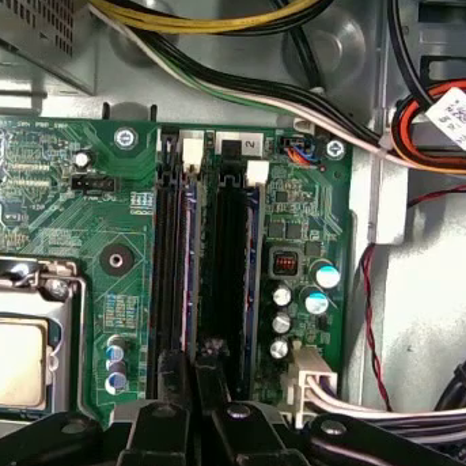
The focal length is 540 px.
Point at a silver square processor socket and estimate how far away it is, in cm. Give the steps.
Location: (2, 370)
Edges: (1, 406), (5, 318)
Size in pixels = √((5 - 1)² + (406 - 318)²) = 88 px
Actual size ≈ 3.2 cm
Depth = focal length · actual size / size in pixels = 540 · 3.2 / 88 = 19.6 cm
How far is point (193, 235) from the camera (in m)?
0.183
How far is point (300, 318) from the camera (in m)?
0.183
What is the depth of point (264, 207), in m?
0.177
